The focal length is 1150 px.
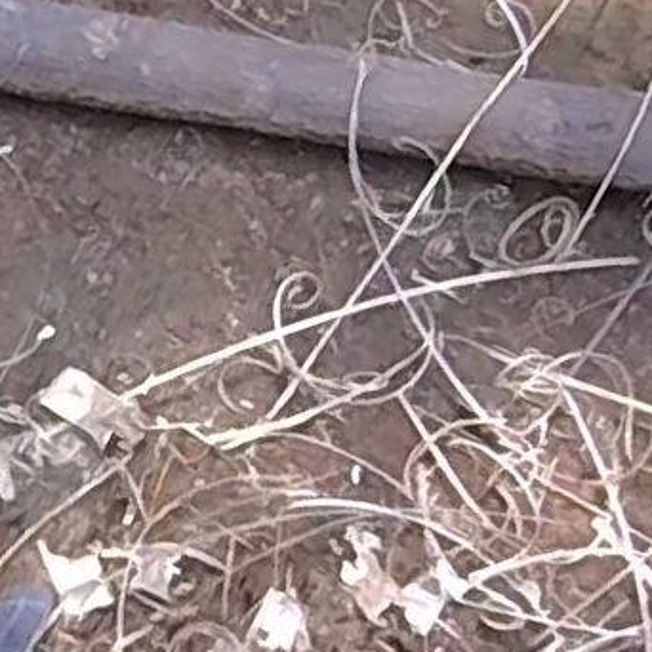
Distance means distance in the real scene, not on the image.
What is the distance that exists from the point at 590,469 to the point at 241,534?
0.200m

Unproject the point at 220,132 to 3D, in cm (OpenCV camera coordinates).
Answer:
(-6.4, -11.8, 69.2)

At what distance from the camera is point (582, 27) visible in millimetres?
743

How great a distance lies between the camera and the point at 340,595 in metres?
0.606

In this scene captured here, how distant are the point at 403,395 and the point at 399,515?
0.067m

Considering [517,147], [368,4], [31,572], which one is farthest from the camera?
[368,4]

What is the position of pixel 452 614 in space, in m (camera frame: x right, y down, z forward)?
(0.066, 0.151, 0.623)

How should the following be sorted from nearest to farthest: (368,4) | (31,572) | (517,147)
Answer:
(31,572) → (517,147) → (368,4)

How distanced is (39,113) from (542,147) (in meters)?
0.300

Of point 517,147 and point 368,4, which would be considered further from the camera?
point 368,4

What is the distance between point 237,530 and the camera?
1.980ft

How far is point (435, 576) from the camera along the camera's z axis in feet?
2.022

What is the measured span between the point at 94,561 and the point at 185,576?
4.7cm

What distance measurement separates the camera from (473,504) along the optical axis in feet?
2.095

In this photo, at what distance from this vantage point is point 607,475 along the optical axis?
647 mm

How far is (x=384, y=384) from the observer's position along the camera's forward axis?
650 mm

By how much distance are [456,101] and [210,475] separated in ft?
0.818

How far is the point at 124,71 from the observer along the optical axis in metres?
0.644

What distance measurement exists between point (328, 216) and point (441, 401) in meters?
0.128

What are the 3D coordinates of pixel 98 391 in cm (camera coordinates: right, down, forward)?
(-12.1, 3.5, 60.9)

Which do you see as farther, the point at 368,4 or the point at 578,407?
the point at 368,4

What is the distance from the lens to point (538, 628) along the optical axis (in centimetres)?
62.6

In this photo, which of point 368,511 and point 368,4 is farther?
point 368,4
